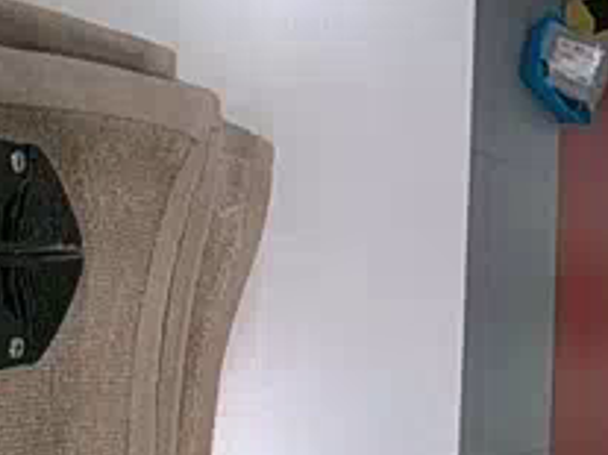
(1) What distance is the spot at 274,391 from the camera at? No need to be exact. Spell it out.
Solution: Thirty centimetres.
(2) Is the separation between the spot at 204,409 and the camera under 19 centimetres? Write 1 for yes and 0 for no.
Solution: 0
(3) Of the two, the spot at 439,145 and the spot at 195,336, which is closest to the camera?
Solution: The spot at 195,336.
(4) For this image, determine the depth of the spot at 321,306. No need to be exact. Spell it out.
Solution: Thirty-two centimetres.
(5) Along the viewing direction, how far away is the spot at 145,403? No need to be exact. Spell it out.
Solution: Twenty-three centimetres.
